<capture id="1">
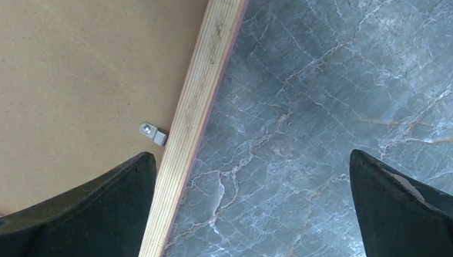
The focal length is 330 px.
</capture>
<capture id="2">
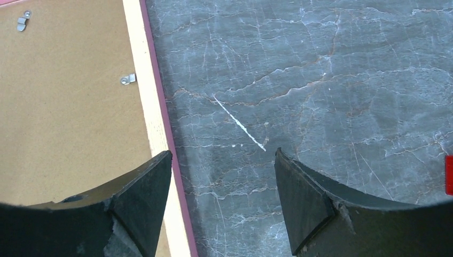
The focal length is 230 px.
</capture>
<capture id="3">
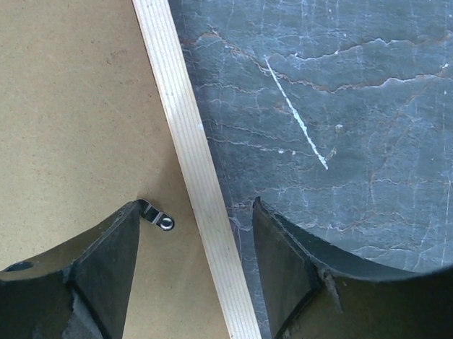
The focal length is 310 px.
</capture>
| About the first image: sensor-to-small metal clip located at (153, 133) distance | 189 millimetres |
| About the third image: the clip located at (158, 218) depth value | 155 millimetres |
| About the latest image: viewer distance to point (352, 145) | 178 millimetres |
